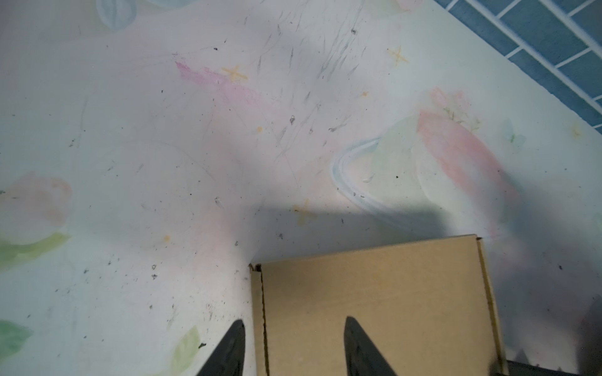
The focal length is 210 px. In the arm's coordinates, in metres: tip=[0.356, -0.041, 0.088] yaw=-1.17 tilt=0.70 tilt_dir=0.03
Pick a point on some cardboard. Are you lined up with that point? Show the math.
Cardboard: at (414, 290)
Going straight down, the gripper lands at: (270, 302)
Gap right in the image ≈ 0.114 m
Gap up in the image ≈ 0.000 m
Image right, in the arm's axes = (cos(yaw), sin(yaw)) = (cos(-1.17), sin(-1.17)) = (0.390, -0.921)
Image up, in the arm's axes = (-sin(yaw), cos(yaw)) = (0.921, 0.390)
Move = gap right × image right + gap up × image up = 0.114 × (0.390, -0.921) + 0.000 × (0.921, 0.390) = (0.044, -0.105) m
Target = tip + move = (0.356, -0.041) + (0.044, -0.105) = (0.400, -0.146) m
Length of the move = √(0.044² + (-0.105)²) = 0.114 m
Lined up (within 0.02 m)? 0.114 ≥ 0.02, so no
